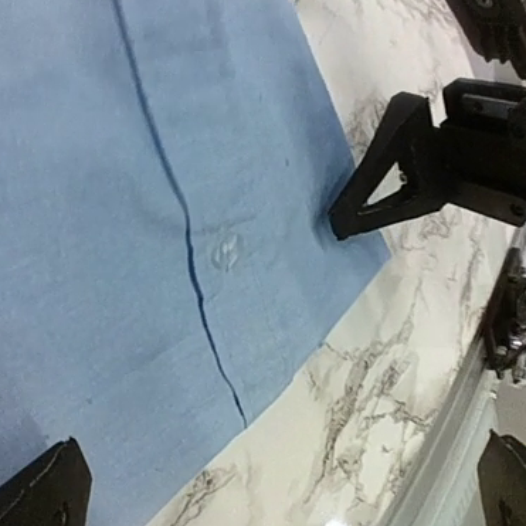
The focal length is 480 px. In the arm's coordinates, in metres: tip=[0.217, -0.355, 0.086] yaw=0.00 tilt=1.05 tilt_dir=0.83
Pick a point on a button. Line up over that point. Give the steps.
Button: at (224, 257)
Where the gripper would land: (116, 432)
Error right in the picture ≈ 0.044 m
Error up in the picture ≈ 0.064 m
Picture right, in the arm's axes = (cos(yaw), sin(yaw)) = (cos(0.00), sin(0.00)) = (1.000, 0.000)
Picture up, in the arm's axes = (-sin(yaw), cos(yaw)) = (0.000, 1.000)
Move = error right × picture right + error up × picture up = 0.044 × (1.000, 0.000) + 0.064 × (0.000, 1.000) = (0.044, 0.064) m
New position = tip + move = (0.217, -0.355) + (0.044, 0.064) = (0.261, -0.291) m
Distance to move = √(0.044² + 0.064²) = 0.078 m
Lined up to begin with (within 0.02 m)? 0.078 ≥ 0.02, so no
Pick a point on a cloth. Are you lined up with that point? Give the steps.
Cloth: at (82, 155)
Where the gripper would land: (116, 432)
Error right in the picture ≈ -0.020 m
Error up in the picture ≈ 0.087 m
Picture right, in the arm's axes = (cos(yaw), sin(yaw)) = (cos(0.00), sin(0.00)) = (1.000, 0.000)
Picture up, in the arm's axes = (-sin(yaw), cos(yaw)) = (0.000, 1.000)
Move = error right × picture right + error up × picture up = -0.020 × (1.000, 0.000) + 0.087 × (0.000, 1.000) = (-0.020, 0.087) m
New position = tip + move = (0.217, -0.355) + (-0.020, 0.087) = (0.197, -0.268) m
Distance to move = √((-0.020)² + 0.087²) = 0.089 m
Lined up (within 0.02 m)? 0.089 ≥ 0.02, so no
